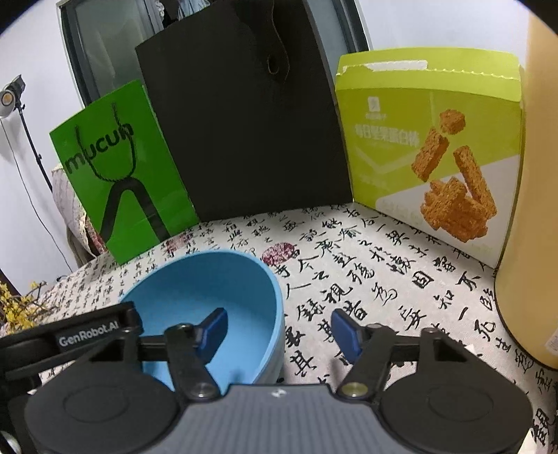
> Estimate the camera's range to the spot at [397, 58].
6.9 inches
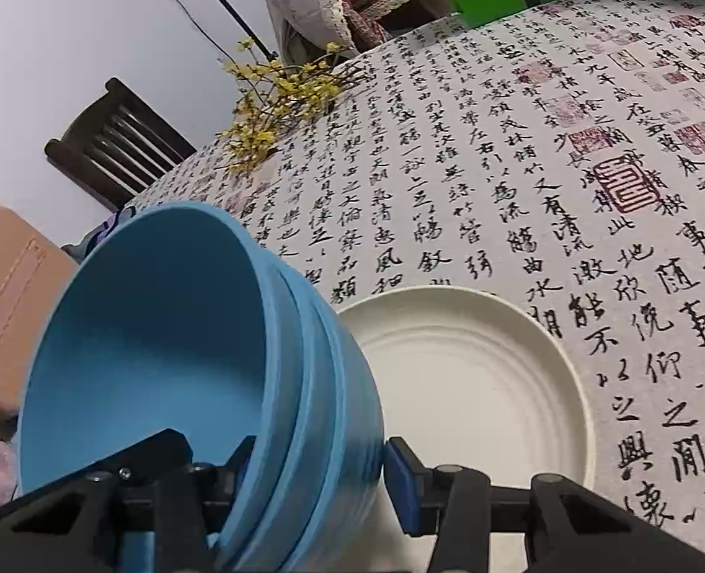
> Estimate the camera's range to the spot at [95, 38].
45.8 inches
